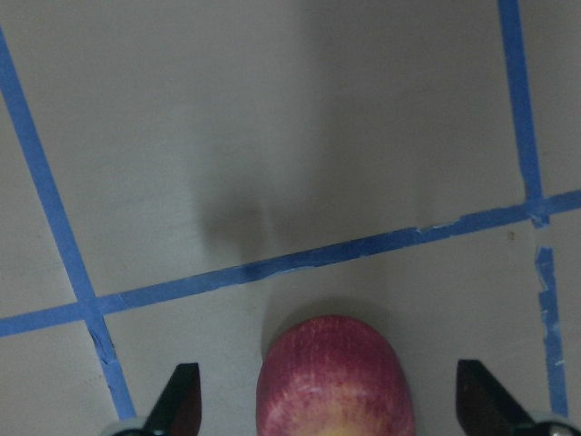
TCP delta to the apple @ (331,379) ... right by 0.1 inches, down by 0.4 inches and forward by 0.5 inches
